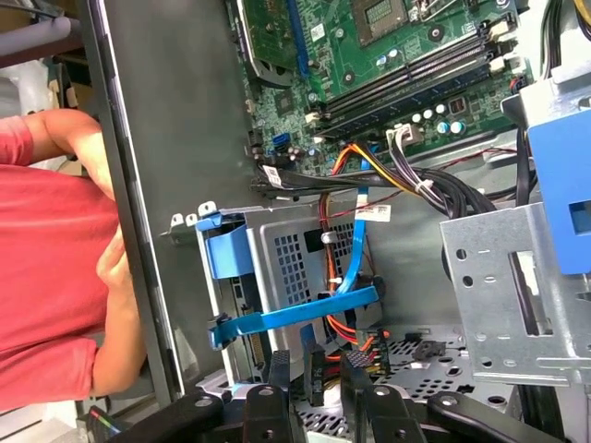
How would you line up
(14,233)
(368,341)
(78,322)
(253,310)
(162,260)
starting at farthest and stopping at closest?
1. (78,322)
2. (14,233)
3. (162,260)
4. (253,310)
5. (368,341)

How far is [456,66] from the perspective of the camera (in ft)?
0.83

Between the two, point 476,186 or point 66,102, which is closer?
point 476,186

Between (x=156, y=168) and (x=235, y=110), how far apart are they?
0.13 meters

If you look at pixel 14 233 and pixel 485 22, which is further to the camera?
pixel 14 233

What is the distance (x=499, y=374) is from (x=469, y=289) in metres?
0.03

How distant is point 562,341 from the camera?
0.12m

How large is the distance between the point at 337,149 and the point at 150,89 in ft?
0.53

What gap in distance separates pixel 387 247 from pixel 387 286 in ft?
0.12

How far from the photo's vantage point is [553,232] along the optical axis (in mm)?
109

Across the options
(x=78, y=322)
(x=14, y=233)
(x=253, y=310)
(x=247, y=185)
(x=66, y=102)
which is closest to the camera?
(x=253, y=310)

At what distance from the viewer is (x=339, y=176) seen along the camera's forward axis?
26.7 cm

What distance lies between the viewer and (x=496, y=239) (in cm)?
12.6

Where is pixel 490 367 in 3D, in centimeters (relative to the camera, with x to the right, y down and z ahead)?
(7.2, 5.2, 13.2)

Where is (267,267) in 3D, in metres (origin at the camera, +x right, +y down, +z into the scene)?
(-0.016, 0.026, 0.228)

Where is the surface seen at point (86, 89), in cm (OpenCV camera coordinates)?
(-109.6, -71.9, 192.3)

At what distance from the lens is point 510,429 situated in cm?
9.3

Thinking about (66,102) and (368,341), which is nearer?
(368,341)

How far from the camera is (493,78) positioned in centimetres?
24.6

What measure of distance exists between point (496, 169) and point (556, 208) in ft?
0.57

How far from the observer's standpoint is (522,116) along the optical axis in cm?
12.9

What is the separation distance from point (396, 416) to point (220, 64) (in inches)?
14.24

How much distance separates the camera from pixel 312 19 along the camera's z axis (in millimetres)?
328
